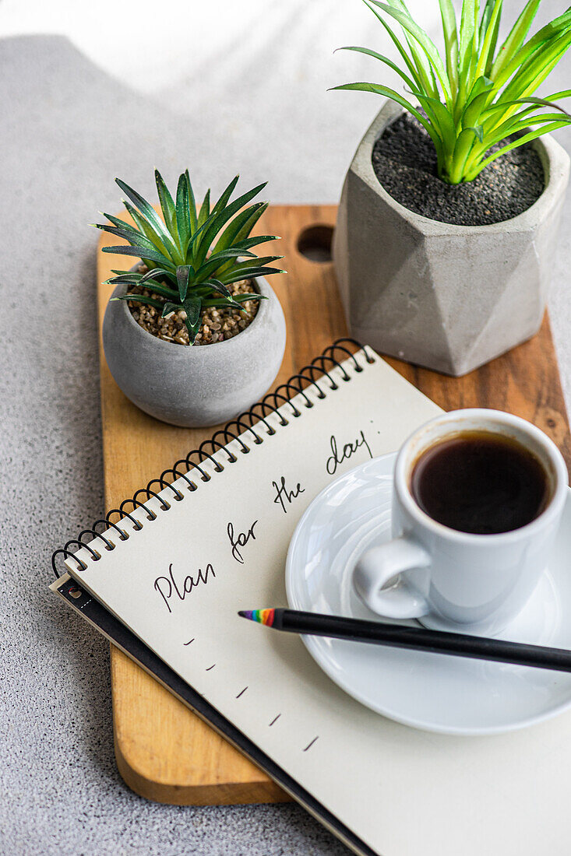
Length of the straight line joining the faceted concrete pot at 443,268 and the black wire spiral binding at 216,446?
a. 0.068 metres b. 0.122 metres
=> b
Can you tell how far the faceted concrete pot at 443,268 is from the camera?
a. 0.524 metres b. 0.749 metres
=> a
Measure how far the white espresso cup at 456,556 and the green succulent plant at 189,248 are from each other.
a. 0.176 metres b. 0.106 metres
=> a
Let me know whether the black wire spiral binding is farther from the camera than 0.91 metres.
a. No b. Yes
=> a
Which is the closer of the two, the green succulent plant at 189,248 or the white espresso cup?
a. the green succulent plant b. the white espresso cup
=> b
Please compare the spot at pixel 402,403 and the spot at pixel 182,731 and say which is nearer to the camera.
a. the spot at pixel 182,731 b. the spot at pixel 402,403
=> a
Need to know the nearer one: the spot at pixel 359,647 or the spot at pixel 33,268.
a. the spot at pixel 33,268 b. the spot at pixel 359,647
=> b
